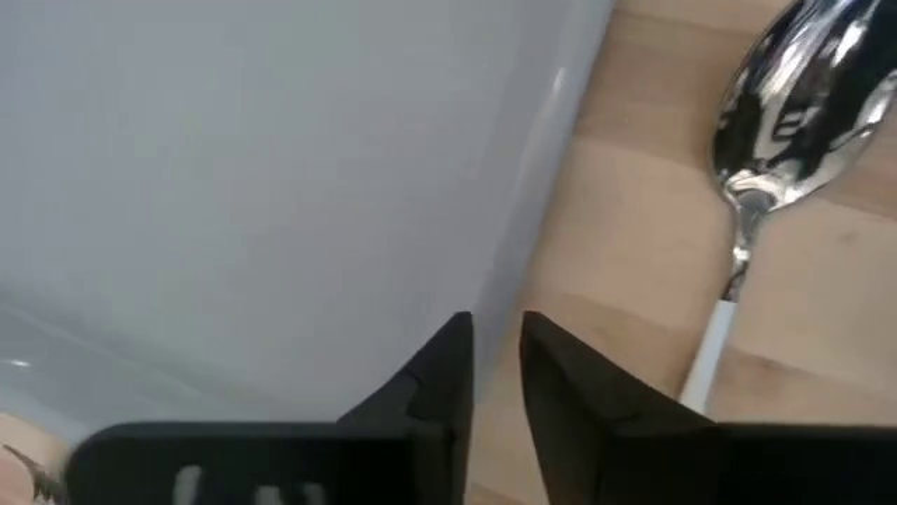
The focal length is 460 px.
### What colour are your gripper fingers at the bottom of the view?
My gripper fingers are black.

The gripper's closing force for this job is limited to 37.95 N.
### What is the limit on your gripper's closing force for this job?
My gripper's closing force is limited to 37.95 N.

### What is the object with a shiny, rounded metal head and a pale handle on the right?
It is a spoon.

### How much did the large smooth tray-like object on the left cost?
I can't tell from the photo.

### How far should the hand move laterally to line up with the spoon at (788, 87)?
Right: 0.074 metres

